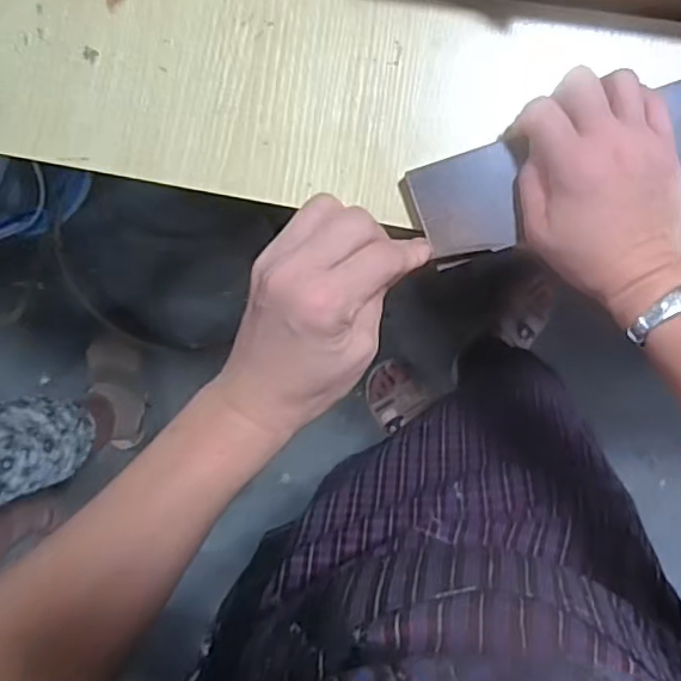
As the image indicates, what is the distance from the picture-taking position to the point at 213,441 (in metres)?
0.357

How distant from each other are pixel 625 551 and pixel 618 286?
25.1 centimetres

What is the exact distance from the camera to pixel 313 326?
326mm

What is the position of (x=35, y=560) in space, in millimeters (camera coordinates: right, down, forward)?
(-132, 94, 351)

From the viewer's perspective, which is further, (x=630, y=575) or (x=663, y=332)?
(x=630, y=575)

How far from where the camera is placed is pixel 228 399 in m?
0.360

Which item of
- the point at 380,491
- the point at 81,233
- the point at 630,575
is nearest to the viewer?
the point at 630,575

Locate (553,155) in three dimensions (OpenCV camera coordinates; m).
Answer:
(0.113, -0.097, 0.334)

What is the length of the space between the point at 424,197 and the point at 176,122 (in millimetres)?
154

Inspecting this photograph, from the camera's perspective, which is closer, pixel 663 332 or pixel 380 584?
pixel 663 332

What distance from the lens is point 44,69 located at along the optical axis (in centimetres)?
41.2

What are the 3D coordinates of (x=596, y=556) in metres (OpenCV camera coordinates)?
(0.190, 0.155, 0.499)

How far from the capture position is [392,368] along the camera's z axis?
51.16 inches

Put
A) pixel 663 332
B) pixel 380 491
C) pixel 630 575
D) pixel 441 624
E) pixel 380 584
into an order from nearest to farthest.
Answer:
pixel 663 332, pixel 441 624, pixel 380 584, pixel 630 575, pixel 380 491

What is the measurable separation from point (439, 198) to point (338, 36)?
0.385 feet

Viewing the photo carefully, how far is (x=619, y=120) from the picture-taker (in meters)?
0.333

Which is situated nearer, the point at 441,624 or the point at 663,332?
the point at 663,332

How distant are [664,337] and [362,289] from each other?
154 millimetres

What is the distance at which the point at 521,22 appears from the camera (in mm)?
376

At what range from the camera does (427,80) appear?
390 mm

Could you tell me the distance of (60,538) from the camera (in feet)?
1.170

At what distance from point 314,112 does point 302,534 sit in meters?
0.354

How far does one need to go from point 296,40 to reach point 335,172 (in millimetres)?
84
